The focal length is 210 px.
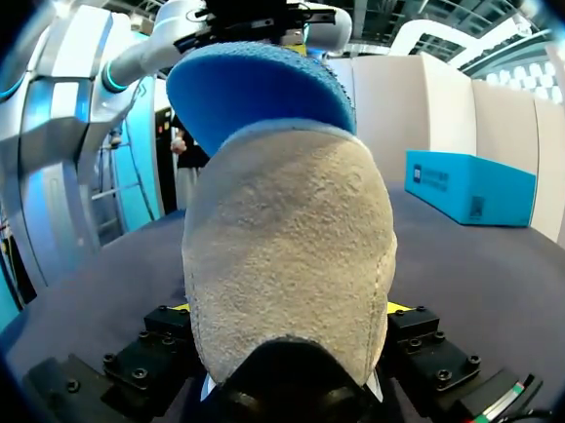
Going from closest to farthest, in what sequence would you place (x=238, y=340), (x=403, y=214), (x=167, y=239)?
(x=238, y=340)
(x=167, y=239)
(x=403, y=214)

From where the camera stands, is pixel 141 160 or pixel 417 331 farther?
pixel 141 160

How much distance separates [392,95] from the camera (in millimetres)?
1387

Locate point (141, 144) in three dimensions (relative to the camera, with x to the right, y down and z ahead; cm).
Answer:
(-175.0, -84.4, 200.6)

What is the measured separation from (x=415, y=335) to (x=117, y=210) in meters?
2.48

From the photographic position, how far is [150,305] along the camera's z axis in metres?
0.15

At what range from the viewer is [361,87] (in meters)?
1.55

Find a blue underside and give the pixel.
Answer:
[261,80]

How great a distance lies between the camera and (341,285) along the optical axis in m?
0.05

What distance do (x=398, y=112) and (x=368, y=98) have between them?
1.014ft

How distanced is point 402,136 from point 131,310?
6.197ft

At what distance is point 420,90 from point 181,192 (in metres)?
1.97

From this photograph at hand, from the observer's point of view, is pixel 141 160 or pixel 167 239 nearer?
pixel 167 239

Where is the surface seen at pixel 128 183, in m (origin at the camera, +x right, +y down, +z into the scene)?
(-1.671, -0.324, 1.756)

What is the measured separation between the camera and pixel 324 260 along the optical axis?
0.05 metres

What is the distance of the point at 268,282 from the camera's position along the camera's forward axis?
5.3 centimetres

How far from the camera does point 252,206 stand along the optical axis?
58 millimetres

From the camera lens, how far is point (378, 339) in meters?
0.06
